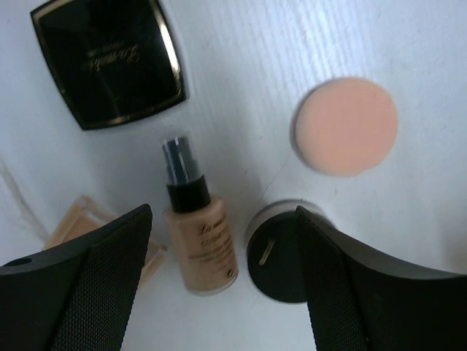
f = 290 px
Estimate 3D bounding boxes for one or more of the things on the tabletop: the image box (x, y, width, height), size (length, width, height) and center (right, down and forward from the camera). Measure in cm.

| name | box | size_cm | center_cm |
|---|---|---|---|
| foundation bottle | [163, 136, 75, 159] | [9.0, 3.3, 3.6] | [-2.1, 2.1, 17.1] |

